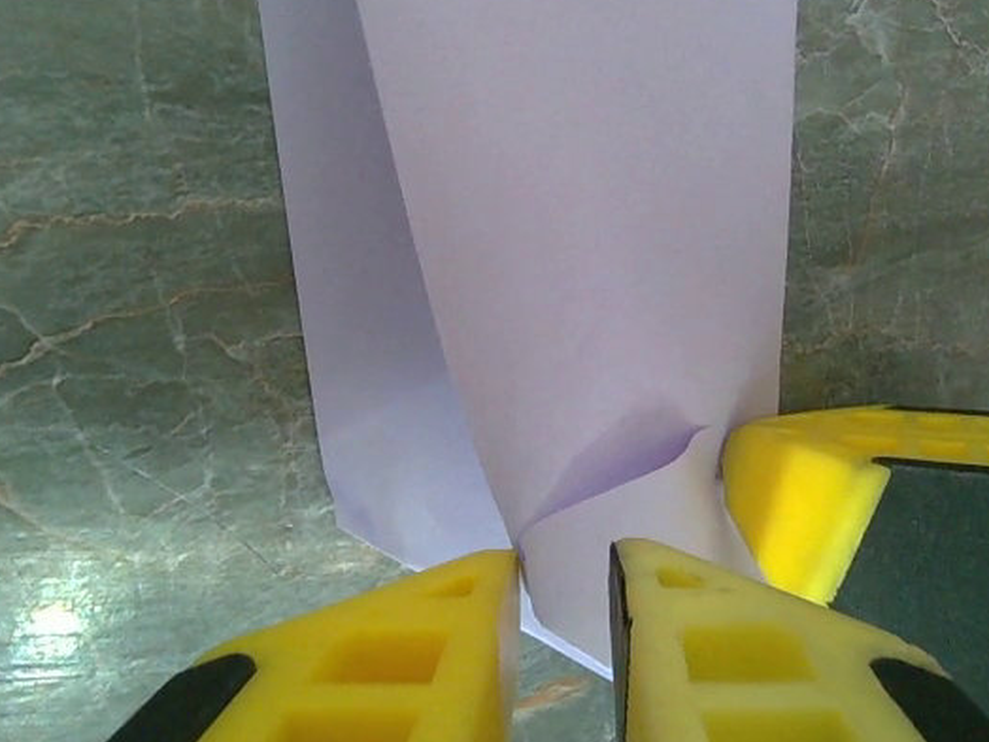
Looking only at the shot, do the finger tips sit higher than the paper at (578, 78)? no
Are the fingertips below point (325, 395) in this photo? yes
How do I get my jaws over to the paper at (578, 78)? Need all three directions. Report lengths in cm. 0 right, 5 up, 6 forward
